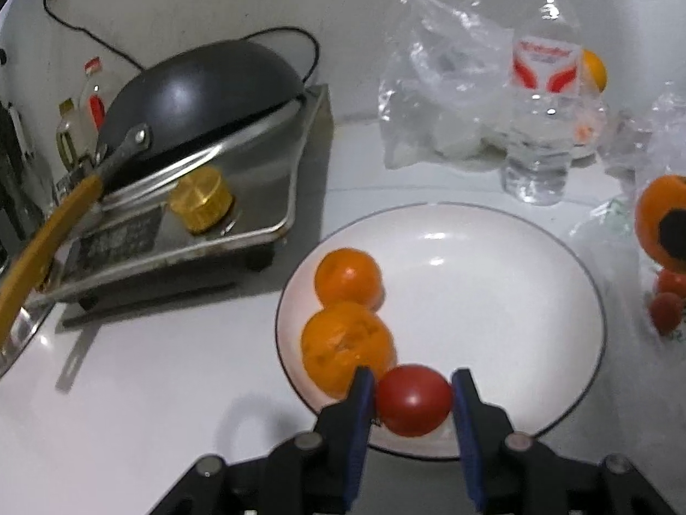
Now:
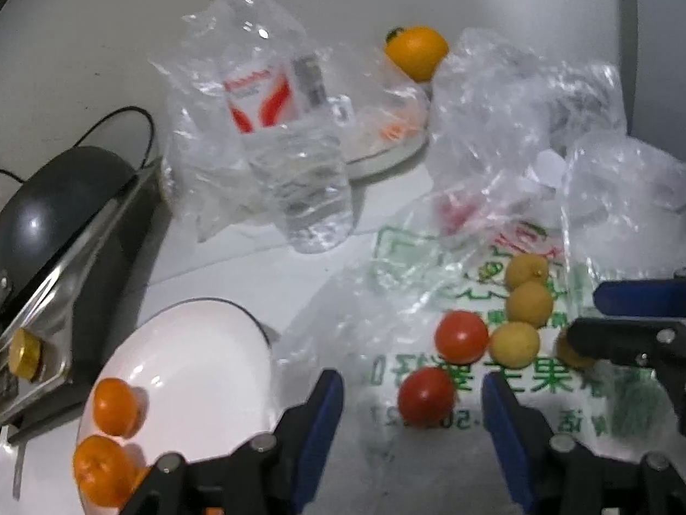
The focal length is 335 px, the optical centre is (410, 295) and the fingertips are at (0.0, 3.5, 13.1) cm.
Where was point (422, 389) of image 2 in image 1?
[667, 306]
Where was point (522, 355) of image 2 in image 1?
out of view
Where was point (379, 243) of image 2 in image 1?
[611, 210]
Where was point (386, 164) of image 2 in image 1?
[578, 155]
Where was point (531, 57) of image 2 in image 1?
out of view
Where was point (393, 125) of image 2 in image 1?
[591, 129]
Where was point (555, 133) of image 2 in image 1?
out of view
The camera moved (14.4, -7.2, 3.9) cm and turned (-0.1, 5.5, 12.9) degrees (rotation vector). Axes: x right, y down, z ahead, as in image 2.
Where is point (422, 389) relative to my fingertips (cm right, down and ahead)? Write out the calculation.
Match in image 1: (667, 306)
Lens distortion: too large to triangulate
Estimated depth ≈ 14.2 cm
Right of the camera = (x − centre x) × depth / focal length = (422 − 410) × 14.2 / 335 = 0.5 cm
Down from the camera = (y − centre y) × depth / focal length = (389 − 295) × 14.2 / 335 = 4.0 cm
Offset = (right, down, depth) − fingertips = (0.5, 4.0, 14.2) − (0.0, 3.5, 13.1) = (0.5, 0.5, 1.1) cm
Between the fingers? maybe
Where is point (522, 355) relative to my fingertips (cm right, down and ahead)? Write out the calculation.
Match in image 1: out of view, so can't triangulate
Estimated depth ≈ 15.4 cm
Right of the camera ≈ 5.4 cm
Down from the camera ≈ 2.9 cm
Offset = (right, down, depth) − fingertips = (5.4, 2.9, 15.4) − (0.0, 3.5, 13.1) = (5.4, -0.6, 2.3) cm
Between the fingers? no
